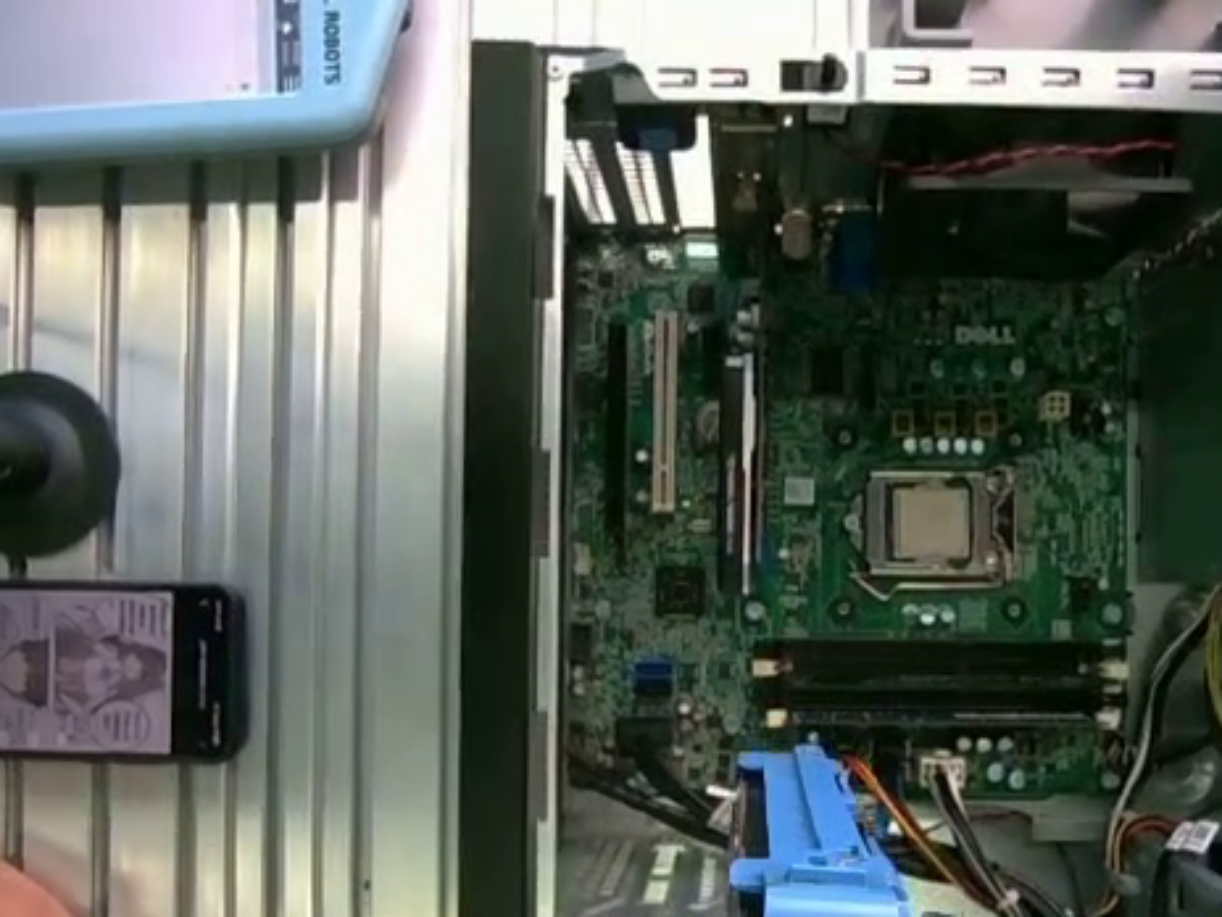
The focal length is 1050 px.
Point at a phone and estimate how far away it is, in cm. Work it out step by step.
Pixel: (46, 670)
Endpoints: (75, 760), (79, 583)
Size in pixels = sqrt((79 - 75)^2 + (760 - 583)^2) = 177 px
Physical size ≈ 7.8 cm
Depth = focal length * physical size / size in pixels = 1050 * 7.8 / 177 = 46.3 cm
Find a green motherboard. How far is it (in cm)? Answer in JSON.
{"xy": [928, 504], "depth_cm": 45.0}
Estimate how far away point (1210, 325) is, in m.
0.396
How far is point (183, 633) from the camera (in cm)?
45.3
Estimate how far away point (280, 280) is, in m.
0.470
